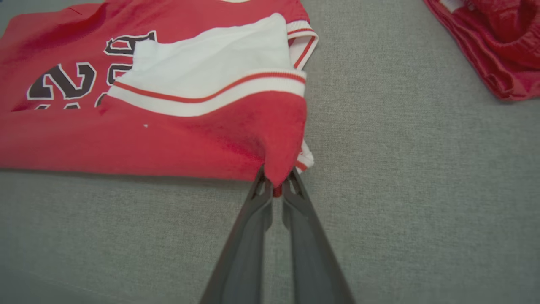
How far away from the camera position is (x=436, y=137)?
0.501 ft

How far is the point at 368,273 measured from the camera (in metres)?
0.133

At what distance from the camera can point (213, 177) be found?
162 mm

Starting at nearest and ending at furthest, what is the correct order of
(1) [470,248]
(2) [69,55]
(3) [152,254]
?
1. (1) [470,248]
2. (3) [152,254]
3. (2) [69,55]

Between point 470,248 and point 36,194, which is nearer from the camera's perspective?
point 470,248

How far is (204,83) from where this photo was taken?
157 millimetres

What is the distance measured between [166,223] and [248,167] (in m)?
0.082

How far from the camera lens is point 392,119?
16.1 cm

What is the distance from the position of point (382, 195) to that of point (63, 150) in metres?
0.256

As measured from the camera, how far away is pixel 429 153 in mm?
150

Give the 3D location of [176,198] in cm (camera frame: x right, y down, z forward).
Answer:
(-7.2, 3.7, 16.1)

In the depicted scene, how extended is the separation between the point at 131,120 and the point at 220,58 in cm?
8.5

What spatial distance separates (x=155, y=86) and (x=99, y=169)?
81mm

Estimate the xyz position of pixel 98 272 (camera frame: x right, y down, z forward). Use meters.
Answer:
(-0.139, 0.099, 0.163)

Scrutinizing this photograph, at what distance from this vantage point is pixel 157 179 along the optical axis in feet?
0.549

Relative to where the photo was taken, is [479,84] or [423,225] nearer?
[423,225]

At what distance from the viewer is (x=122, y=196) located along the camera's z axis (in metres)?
0.168

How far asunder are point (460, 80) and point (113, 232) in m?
0.312

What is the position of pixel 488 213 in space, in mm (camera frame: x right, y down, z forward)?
(147, 42, 132)

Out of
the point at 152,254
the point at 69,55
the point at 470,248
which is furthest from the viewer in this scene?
the point at 69,55

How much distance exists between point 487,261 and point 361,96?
0.458ft

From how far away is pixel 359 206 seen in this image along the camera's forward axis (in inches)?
5.68
